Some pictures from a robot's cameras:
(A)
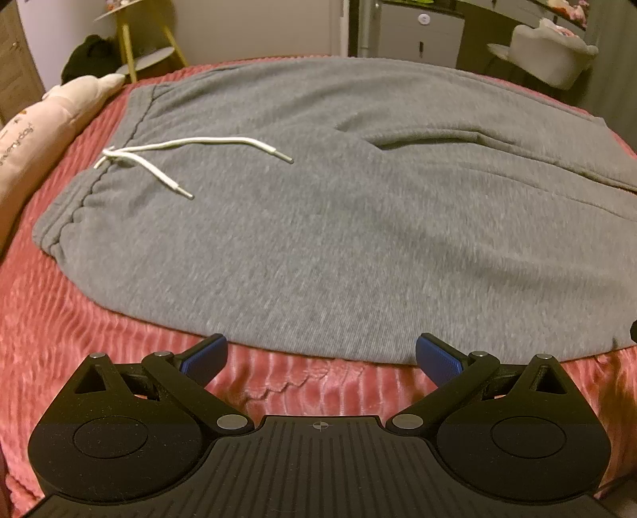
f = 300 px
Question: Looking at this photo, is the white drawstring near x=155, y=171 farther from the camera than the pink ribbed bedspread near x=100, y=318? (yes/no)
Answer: Yes

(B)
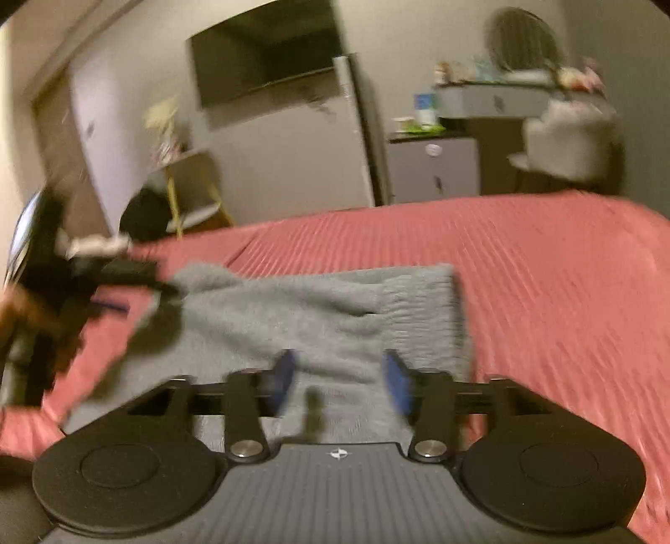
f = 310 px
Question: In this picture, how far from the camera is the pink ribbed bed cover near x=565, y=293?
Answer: About 27.8 cm

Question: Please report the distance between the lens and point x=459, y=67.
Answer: About 135.1 cm

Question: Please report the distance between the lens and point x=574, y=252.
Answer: About 33.7 cm

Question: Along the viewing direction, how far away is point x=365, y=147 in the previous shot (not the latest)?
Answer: About 27.9 cm

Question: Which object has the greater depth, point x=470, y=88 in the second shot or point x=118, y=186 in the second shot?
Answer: Point x=118, y=186 in the second shot

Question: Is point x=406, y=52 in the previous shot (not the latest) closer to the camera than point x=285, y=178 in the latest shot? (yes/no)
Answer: Yes

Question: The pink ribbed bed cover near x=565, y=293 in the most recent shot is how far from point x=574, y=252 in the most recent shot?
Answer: About 10.9 cm

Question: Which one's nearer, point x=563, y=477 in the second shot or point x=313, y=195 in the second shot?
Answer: Point x=563, y=477 in the second shot

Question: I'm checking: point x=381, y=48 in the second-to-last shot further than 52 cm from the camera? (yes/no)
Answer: Yes

